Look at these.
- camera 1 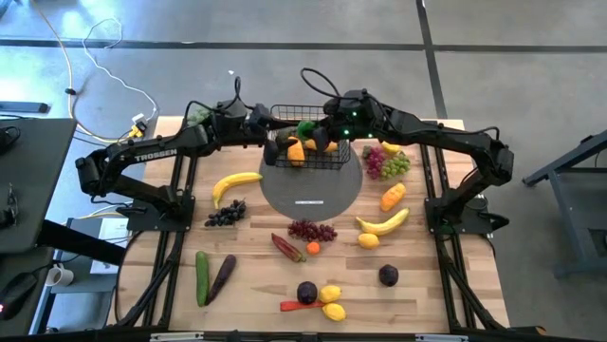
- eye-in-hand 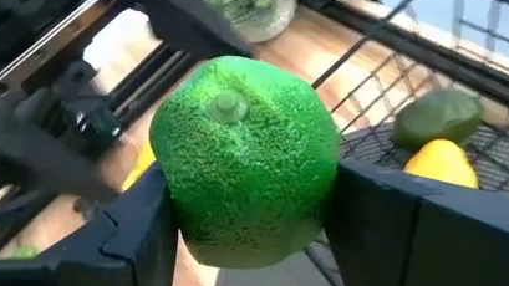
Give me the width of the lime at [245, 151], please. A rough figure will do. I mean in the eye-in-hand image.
0.04 metres
